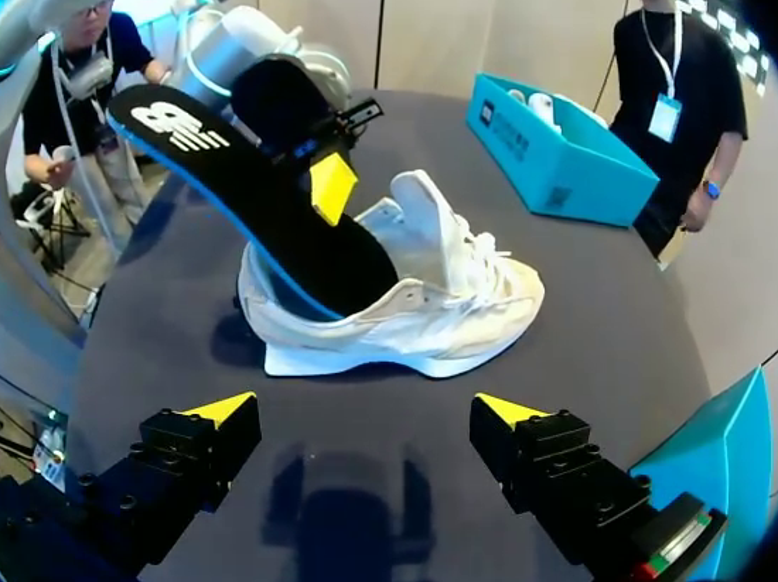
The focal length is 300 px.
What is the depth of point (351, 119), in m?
0.204
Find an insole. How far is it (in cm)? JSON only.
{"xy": [335, 267], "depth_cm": 17.7}
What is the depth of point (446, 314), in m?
0.212
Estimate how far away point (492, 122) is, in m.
0.499
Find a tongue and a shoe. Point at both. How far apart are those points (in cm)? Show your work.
Tongue: pixel (426, 211), depth ≈ 19.0 cm
Shoe: pixel (464, 300), depth ≈ 20.2 cm
Gap in the image plane ≈ 6.6 cm
Depth gap = 20.2 - 19.0 = 1.2 cm
Total distance = sqrt(gap in the image plane^2 + depth gap^2) = sqrt(6.6^2 + 1.2^2) = 6.7 cm
